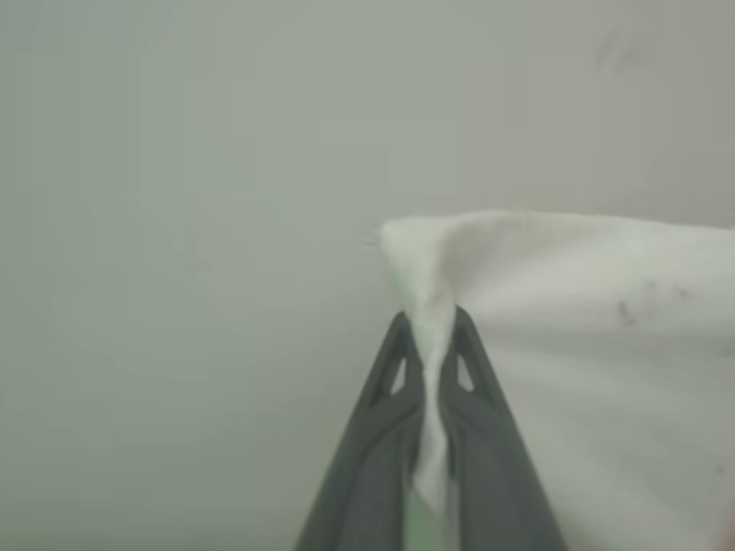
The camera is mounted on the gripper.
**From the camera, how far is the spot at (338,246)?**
Approx. 31.0 cm.

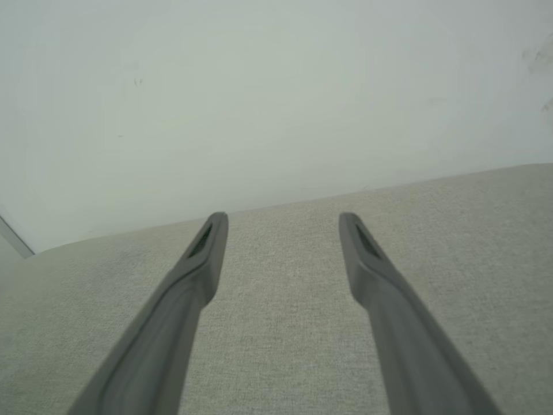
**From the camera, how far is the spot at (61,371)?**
Approx. 28.7 cm.

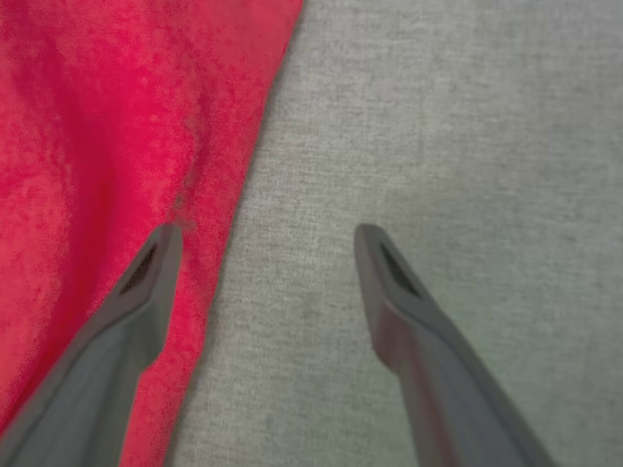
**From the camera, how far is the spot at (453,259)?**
Approx. 14.3 cm.

